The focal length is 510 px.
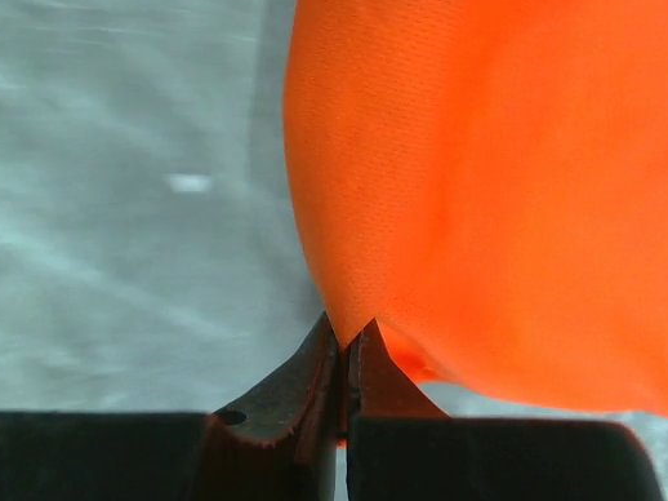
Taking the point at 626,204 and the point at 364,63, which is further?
the point at 626,204

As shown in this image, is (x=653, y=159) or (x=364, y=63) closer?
(x=364, y=63)

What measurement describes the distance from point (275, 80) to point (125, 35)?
0.044m

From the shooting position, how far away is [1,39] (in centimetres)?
14.9

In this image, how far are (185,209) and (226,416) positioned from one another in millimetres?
106

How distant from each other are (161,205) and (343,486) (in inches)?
5.39

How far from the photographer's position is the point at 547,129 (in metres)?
0.162

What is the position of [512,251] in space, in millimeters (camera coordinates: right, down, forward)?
(63, 0, 175)

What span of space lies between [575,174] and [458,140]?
1.81 inches

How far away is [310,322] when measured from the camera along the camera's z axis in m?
0.187

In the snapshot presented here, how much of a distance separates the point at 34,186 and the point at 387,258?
4.43 inches

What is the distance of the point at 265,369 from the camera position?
0.193 metres

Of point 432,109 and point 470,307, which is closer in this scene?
point 432,109

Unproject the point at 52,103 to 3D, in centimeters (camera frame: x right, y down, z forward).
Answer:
(-8.3, -4.3, 15.5)

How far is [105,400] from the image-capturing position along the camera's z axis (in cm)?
19.3

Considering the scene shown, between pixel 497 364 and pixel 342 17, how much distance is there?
5.07 inches

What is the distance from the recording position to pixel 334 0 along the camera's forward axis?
13.9 centimetres

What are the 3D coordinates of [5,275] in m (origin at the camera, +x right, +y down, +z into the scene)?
(-0.108, 0.008, 0.173)

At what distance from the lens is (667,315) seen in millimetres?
191

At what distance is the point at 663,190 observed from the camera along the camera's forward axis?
0.173 meters

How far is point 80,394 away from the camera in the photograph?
19.1 centimetres
